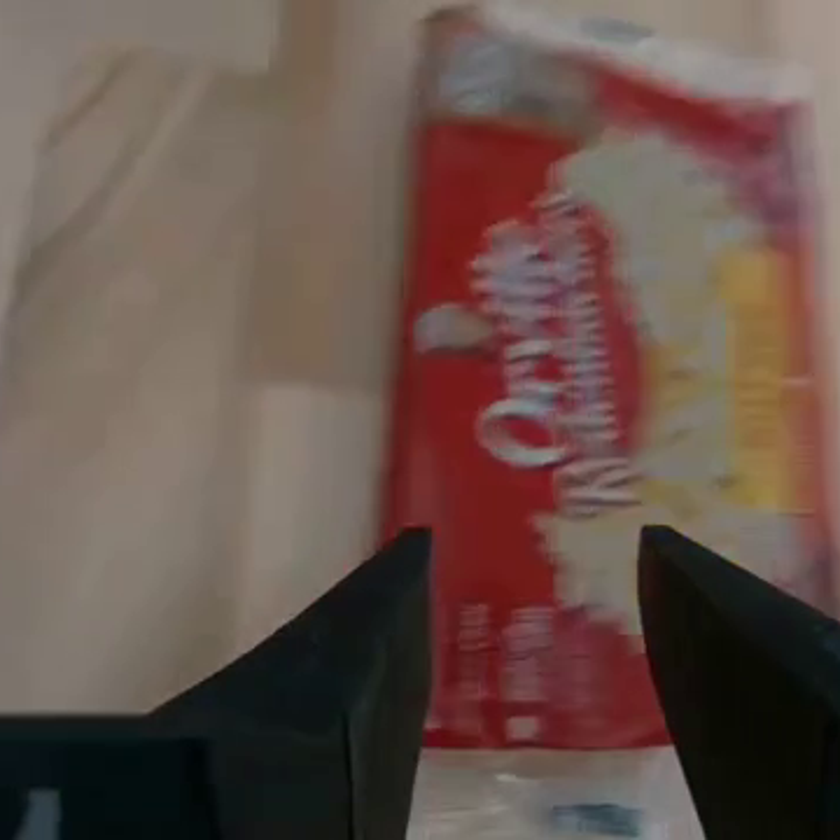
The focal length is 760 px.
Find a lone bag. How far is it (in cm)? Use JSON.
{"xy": [607, 397], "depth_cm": 15.8}
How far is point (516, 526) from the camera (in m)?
0.147
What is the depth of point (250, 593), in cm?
14.4
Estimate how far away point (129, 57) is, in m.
0.171
